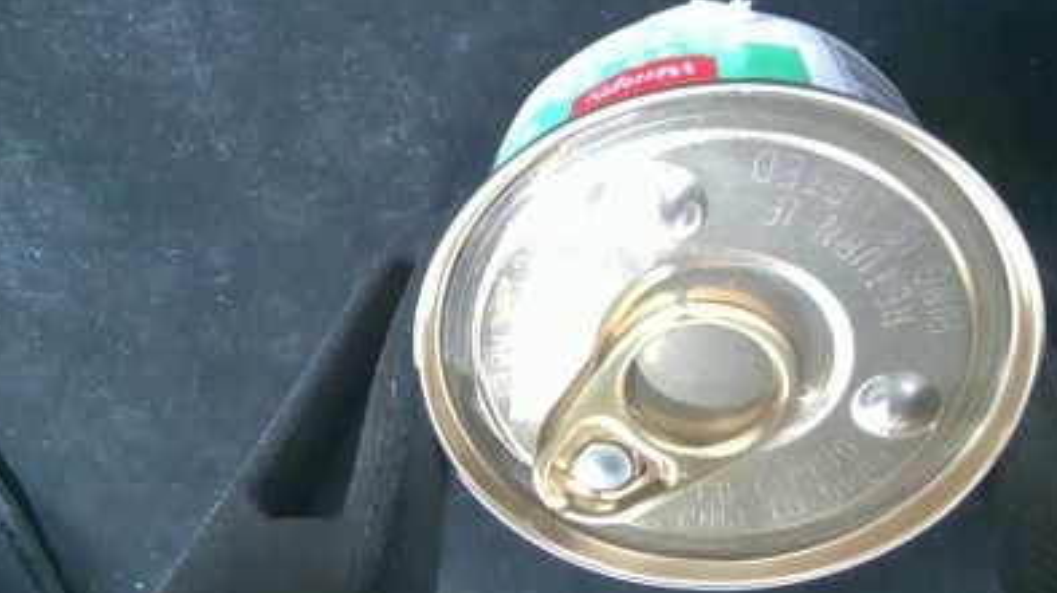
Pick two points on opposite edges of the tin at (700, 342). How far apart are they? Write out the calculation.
True size ~ 6.3 cm
Opposite edges: (516, 527), (916, 127)
Size in pixels = sqrt((916 - 516)**2 + (527 - 127)**2) = 566 px
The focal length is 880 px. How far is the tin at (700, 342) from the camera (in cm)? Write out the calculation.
Depth = focal length * true size / size in pixels = 880 * 6.3 / 566 = 9.8 cm
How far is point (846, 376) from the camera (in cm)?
9.8
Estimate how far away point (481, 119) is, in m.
0.108
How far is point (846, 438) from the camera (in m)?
0.100
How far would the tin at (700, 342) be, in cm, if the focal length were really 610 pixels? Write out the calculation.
Depth = focal length * true size / size in pixels = 610 * 6.3 / 566 = 6.8 cm
